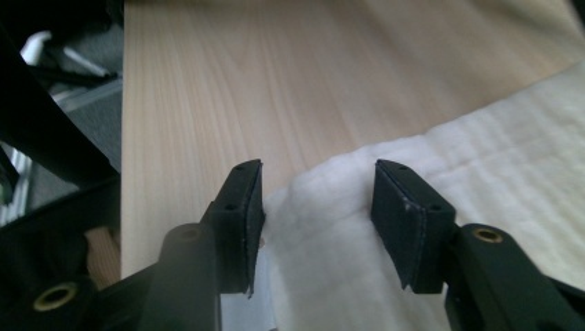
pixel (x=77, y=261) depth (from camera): 8.6 inches
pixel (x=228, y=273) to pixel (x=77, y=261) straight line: 8.2 inches
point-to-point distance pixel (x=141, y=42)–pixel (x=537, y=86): 8.4 inches
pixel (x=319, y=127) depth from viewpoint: 5.3 inches
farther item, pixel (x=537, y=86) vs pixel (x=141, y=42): pixel (x=141, y=42)
